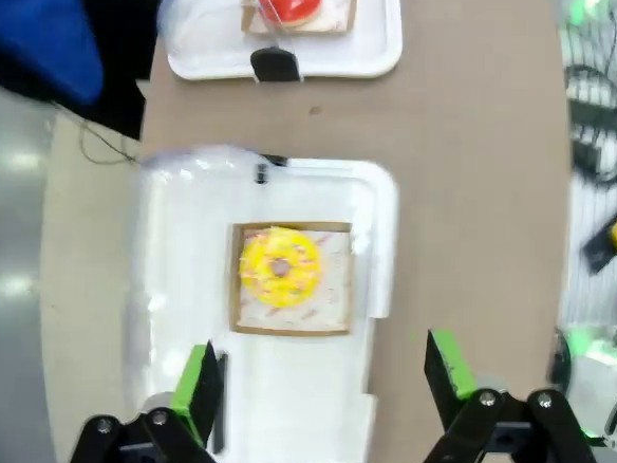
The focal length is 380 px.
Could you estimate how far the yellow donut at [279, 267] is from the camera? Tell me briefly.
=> The estimated depth of the yellow donut at [279, 267] from the camera is 0.440 metres.
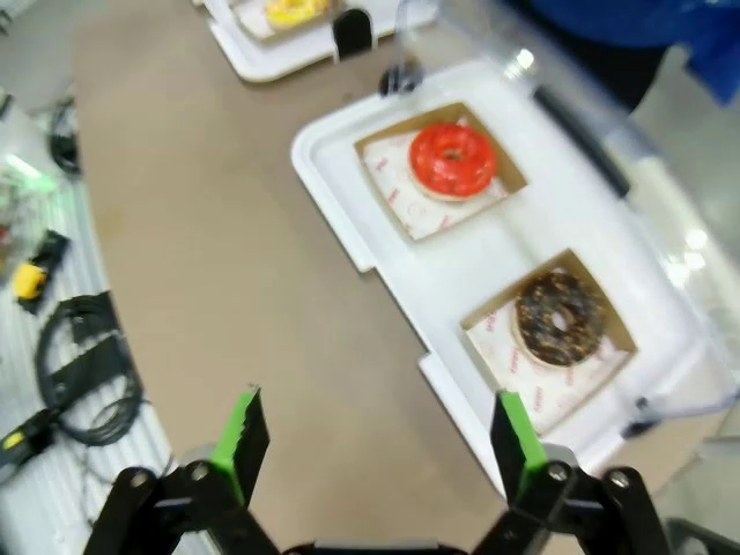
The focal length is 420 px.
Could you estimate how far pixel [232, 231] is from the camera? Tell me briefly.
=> The estimated depth of pixel [232, 231] from the camera is 0.432 metres.
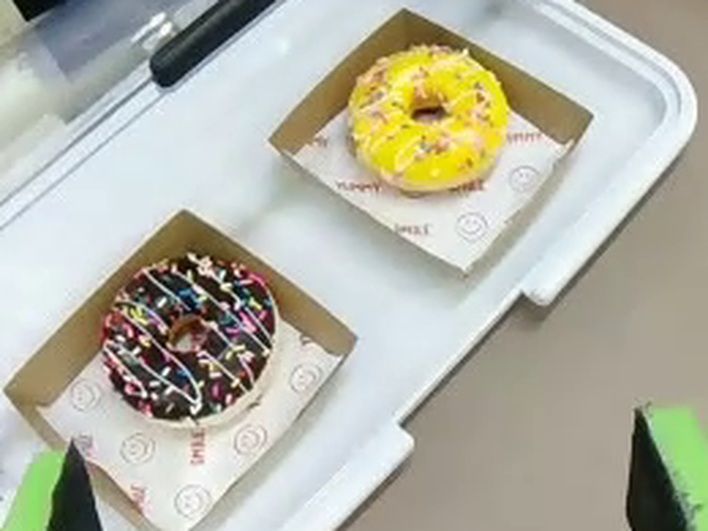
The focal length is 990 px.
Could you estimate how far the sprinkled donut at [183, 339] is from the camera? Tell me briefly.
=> The estimated depth of the sprinkled donut at [183, 339] from the camera is 0.501 metres.
